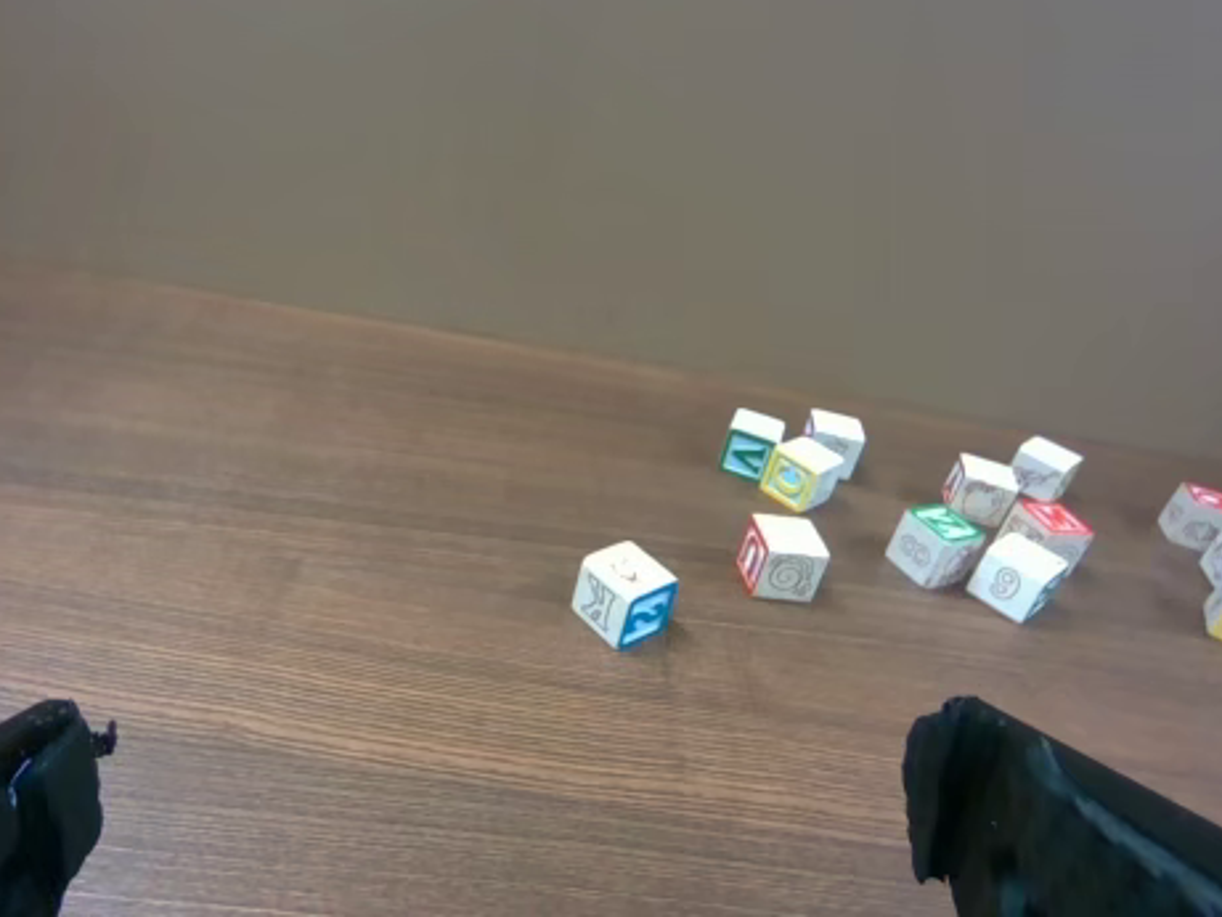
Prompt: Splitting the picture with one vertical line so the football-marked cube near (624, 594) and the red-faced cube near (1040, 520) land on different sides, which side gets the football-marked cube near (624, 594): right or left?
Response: Left.

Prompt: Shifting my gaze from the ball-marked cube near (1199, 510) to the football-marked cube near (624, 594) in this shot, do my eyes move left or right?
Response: Left.

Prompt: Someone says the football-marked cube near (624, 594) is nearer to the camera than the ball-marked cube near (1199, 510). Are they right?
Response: Yes.

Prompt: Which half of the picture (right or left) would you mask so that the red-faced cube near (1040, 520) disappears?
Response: Right.

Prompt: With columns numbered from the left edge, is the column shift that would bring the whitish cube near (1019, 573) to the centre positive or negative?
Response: Negative.

